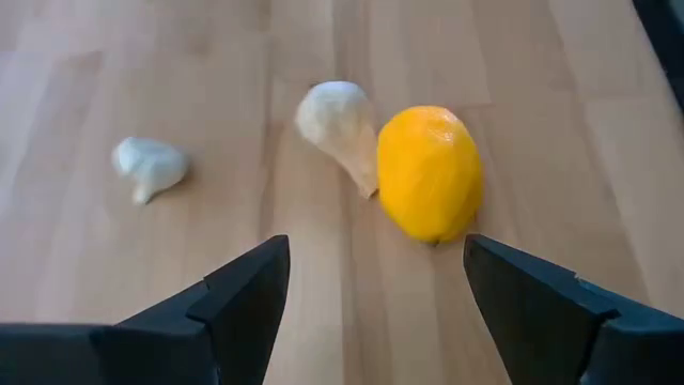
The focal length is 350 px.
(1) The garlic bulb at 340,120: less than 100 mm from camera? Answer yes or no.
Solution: no
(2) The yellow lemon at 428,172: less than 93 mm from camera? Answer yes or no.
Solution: no
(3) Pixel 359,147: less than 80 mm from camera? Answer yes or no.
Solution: no
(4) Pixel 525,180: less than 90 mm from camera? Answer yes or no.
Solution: no
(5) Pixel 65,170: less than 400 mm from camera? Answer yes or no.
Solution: yes
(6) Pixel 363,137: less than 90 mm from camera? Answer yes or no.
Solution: no
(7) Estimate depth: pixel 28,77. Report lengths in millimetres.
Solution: approximately 280 mm
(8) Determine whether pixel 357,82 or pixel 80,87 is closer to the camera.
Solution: pixel 357,82
